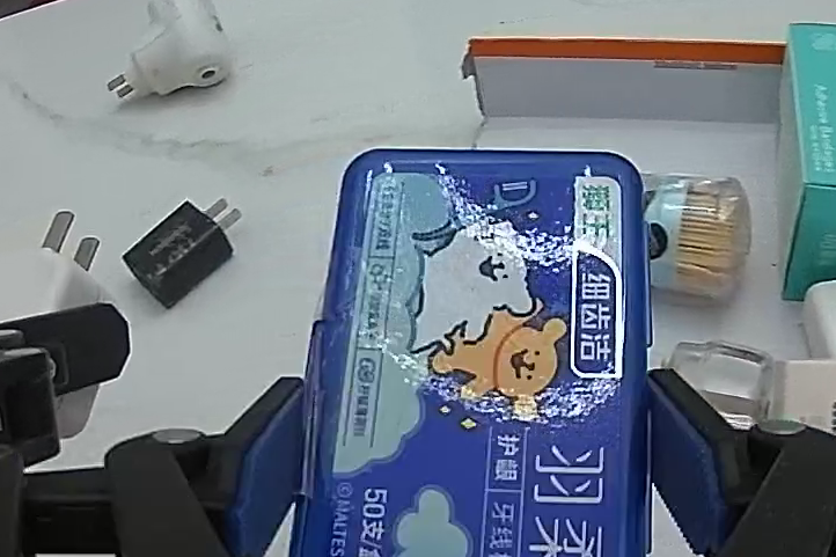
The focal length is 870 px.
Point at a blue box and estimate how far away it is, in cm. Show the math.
Pixel: (475, 381)
Endpoints: (307, 380), (644, 395)
Size in pixels = √((644 - 307)² + (395 - 380)²) = 337 px
True size ≈ 5.2 cm
Depth = focal length × true size / size in pixels = 870 × 5.2 / 337 = 13.4 cm
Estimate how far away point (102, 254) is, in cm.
43.6
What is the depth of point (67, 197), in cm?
47.7
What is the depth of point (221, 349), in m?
0.379
